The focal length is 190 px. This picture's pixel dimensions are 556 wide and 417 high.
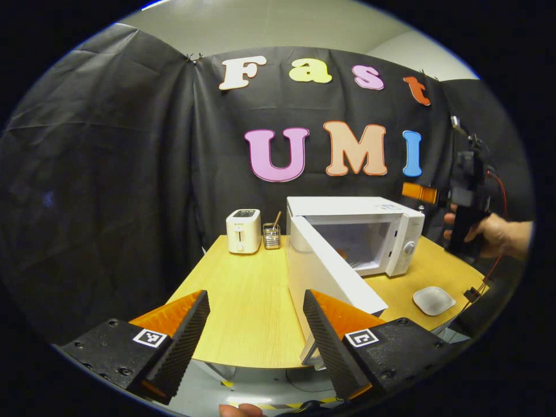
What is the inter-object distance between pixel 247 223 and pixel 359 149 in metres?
0.67

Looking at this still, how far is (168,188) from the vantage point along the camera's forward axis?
0.69 metres

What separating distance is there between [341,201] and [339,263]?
1.469ft

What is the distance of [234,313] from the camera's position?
0.38 meters

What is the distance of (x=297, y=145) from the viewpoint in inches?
32.59

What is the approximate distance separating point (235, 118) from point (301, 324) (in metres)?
0.96

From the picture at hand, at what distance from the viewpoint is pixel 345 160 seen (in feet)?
2.74

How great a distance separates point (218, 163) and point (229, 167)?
5.9 cm

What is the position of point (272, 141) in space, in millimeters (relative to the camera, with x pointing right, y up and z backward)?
(-20, 363, -827)

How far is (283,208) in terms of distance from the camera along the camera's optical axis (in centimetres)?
91.8

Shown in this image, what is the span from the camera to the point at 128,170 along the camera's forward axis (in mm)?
458

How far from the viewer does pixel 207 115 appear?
78.6cm

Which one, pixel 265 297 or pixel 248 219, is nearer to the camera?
pixel 265 297

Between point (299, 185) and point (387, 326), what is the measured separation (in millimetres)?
836

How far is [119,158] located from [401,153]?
1.26 m

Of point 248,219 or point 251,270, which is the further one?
point 248,219

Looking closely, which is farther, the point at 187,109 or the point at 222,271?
the point at 187,109

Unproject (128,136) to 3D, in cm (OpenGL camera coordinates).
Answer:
(-49.9, 28.9, -43.1)

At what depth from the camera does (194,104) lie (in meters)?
0.77

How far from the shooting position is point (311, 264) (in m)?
0.28

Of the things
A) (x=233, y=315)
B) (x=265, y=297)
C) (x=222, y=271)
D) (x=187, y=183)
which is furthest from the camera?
(x=187, y=183)

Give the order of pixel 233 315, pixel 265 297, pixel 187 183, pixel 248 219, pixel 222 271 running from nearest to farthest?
pixel 233 315 < pixel 265 297 < pixel 222 271 < pixel 248 219 < pixel 187 183

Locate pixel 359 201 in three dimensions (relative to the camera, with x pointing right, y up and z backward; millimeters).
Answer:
(296, 30, -622)
